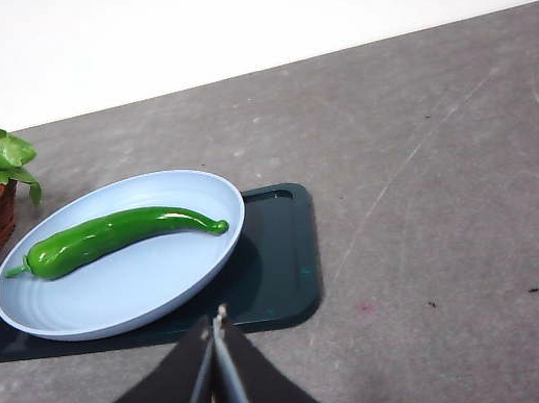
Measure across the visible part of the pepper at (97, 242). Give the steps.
Real size ≈ 14.5 cm
Edge pixels: (23, 262), (201, 214)
Size in the image = √((201 − 23)² + (262 − 214)²) = 184 px
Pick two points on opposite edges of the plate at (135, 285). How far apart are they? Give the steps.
Real size ≈ 19.0 cm
Edge pixels: (1, 317), (241, 197)
Size in the image = √((241 − 1)² + (317 − 197)²) = 268 px
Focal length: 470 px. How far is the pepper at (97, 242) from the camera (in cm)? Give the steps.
Distance = focal length × real size ÷ size in the image = 470 × 14.5 ÷ 184 = 37.0 cm
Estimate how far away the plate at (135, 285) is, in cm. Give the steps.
Distance = focal length × real size ÷ size in the image = 470 × 19.0 ÷ 268 = 33.3 cm
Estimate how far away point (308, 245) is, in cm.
33.2
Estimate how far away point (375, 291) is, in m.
0.29
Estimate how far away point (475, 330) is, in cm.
24.7
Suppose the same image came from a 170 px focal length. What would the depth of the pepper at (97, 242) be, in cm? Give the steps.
Distance = focal length × real size ÷ size in the image = 170 × 14.5 ÷ 184 = 13.4 cm
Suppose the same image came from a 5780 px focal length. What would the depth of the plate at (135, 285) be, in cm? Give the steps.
Distance = focal length × real size ÷ size in the image = 5780 × 19.0 ÷ 268 = 409.8 cm
